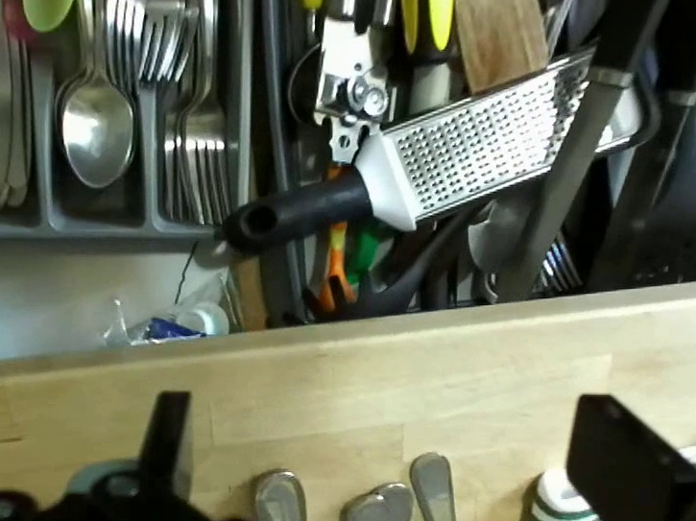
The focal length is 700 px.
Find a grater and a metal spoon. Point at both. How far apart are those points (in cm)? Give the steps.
Grater: pixel (472, 149), depth ≈ 43.7 cm
Metal spoon: pixel (97, 113), depth ≈ 41.3 cm
Difference in the image plane ≈ 22.8 cm
Depth difference = 43.7 - 41.3 = 2.4 cm
Straight-line distance = sqrt(difference in the image plane^2 + depth difference^2) = sqrt(22.8^2 + 2.4^2) = 22.9 cm
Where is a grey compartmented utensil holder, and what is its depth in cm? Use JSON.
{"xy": [67, 211], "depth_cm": 43.5}
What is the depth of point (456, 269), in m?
0.496
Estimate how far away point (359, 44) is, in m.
0.419
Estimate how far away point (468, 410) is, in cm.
33.8
